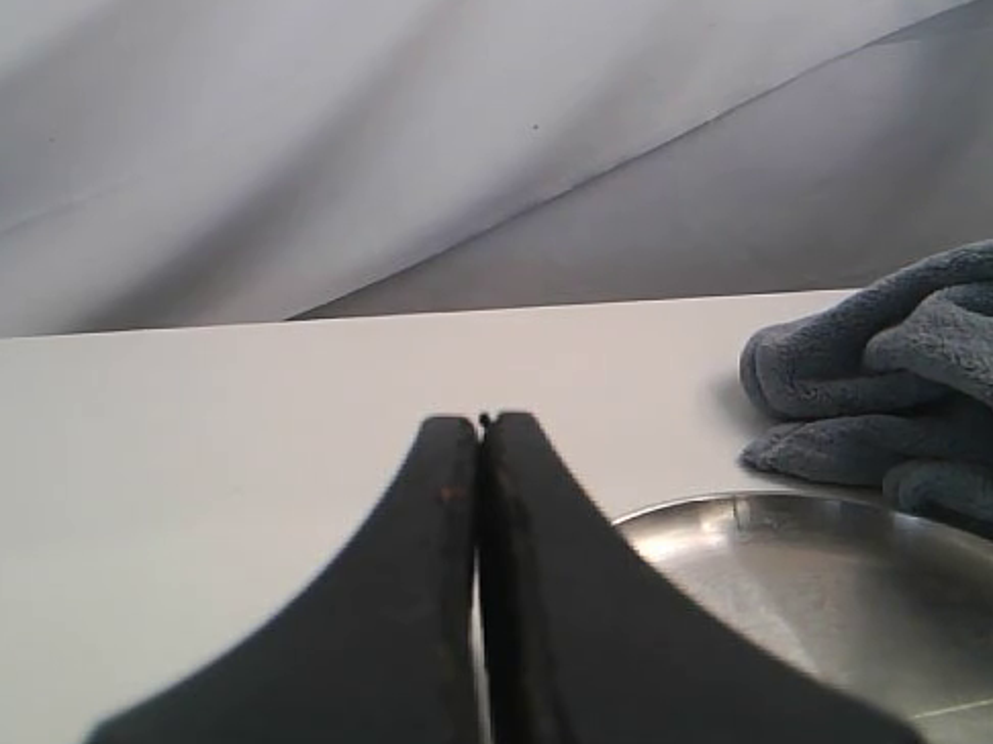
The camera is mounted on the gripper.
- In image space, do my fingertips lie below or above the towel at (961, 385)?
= Below
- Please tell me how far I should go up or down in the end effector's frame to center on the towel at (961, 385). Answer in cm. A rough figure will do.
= 7 down
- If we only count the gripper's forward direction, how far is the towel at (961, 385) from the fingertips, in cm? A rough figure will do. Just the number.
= 18
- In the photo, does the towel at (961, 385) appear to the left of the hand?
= No
